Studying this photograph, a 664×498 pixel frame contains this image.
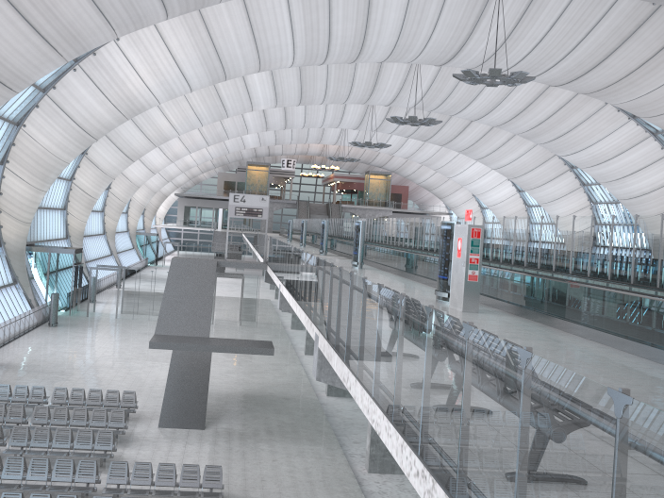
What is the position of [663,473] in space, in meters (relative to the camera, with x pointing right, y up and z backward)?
(1.05, -0.71, -2.73)

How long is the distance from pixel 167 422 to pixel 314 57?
27571 mm

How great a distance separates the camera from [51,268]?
50539 mm

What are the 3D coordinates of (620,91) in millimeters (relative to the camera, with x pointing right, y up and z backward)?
(17101, 9398, -50016)

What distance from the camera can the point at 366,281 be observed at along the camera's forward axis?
8.66 metres

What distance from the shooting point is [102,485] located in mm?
20055

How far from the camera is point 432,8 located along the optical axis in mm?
43483

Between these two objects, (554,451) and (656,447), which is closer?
(656,447)

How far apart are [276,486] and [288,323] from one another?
35125 millimetres

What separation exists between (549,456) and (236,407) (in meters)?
26.5

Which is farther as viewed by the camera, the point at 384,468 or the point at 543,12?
the point at 543,12

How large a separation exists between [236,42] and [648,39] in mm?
21926

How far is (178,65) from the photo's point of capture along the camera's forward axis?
145ft

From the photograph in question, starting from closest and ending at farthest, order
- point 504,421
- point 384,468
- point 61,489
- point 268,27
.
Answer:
point 504,421, point 61,489, point 384,468, point 268,27

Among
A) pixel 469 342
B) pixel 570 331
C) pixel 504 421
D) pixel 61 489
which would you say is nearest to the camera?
pixel 504 421

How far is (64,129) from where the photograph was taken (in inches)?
1747

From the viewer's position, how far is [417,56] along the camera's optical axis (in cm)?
4911

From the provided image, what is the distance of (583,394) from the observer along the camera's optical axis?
3.35 meters

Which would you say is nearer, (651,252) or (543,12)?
(651,252)

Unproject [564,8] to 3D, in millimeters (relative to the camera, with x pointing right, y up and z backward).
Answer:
(12014, 12467, -43258)

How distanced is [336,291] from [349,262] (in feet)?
88.2

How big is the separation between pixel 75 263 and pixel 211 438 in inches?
1153

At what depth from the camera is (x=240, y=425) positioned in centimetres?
2688
